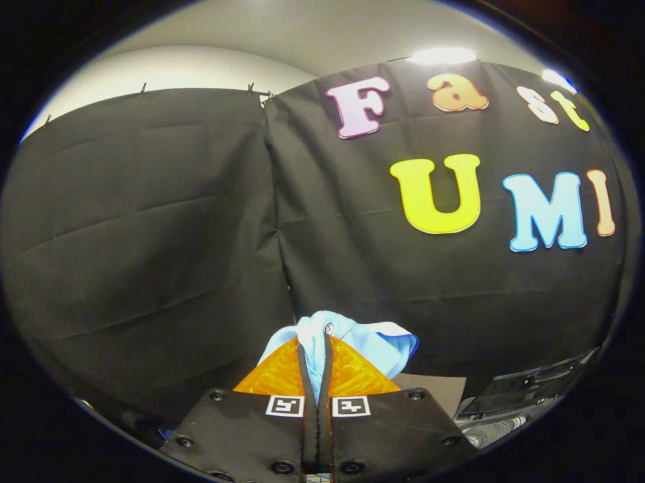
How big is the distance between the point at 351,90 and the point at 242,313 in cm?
111.4

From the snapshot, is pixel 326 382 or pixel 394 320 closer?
pixel 326 382

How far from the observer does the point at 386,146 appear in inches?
28.15

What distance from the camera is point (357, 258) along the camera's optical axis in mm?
799

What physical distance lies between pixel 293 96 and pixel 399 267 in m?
0.975

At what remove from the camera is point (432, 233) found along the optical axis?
0.700m

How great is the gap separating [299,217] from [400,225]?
367 mm

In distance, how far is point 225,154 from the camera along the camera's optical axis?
737 mm

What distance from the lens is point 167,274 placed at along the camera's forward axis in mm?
586

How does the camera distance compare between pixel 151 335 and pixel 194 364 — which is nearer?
pixel 151 335

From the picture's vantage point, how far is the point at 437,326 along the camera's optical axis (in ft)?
2.332

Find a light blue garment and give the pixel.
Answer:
[368, 342]

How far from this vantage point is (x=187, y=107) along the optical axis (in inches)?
24.56

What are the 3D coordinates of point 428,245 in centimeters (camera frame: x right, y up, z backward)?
(37.3, -1.4, -70.8)

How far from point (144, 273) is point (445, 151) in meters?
1.113

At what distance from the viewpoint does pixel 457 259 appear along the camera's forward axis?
0.667 metres

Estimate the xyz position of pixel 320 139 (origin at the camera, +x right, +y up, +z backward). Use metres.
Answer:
(-0.008, 0.458, -0.771)

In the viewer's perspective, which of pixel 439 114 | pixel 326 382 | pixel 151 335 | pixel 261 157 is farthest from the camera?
pixel 261 157
